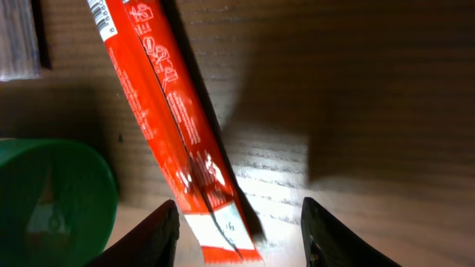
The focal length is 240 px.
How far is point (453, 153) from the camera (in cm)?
8.9
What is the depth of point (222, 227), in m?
0.112
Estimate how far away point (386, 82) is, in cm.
8.6
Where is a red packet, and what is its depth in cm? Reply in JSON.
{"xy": [134, 28], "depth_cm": 8.8}
